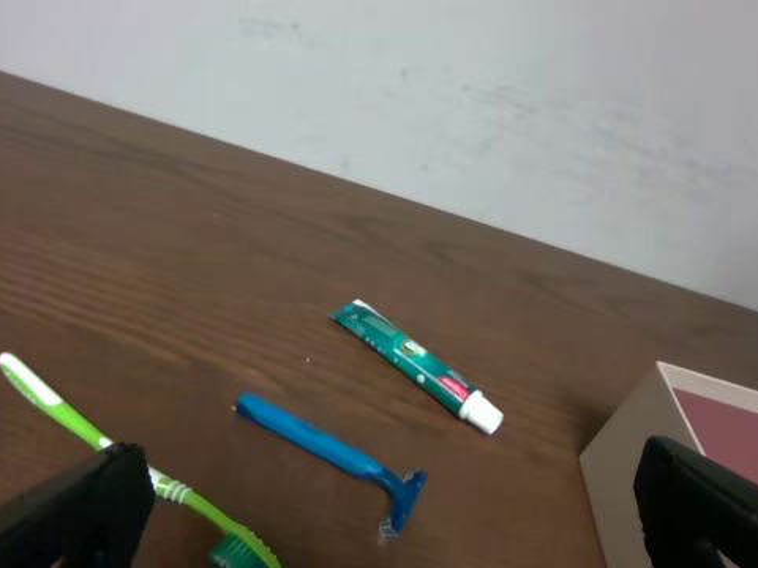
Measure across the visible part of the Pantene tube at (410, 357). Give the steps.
Actual span ≈ 14.1 cm
Opposite edges: (345, 306), (497, 426)
Span in pixels = √((497 - 345)² + (426 - 306)²) = 194 px
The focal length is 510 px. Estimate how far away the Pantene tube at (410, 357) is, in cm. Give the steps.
Distance = focal length × actual span / span in pixels = 510 × 14.1 / 194 = 37.1 cm
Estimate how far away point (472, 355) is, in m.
0.408
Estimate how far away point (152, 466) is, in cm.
25.7
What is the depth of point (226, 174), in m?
0.536
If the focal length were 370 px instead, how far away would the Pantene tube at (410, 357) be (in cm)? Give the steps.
Distance = focal length × actual span / span in pixels = 370 × 14.1 / 194 = 26.9 cm
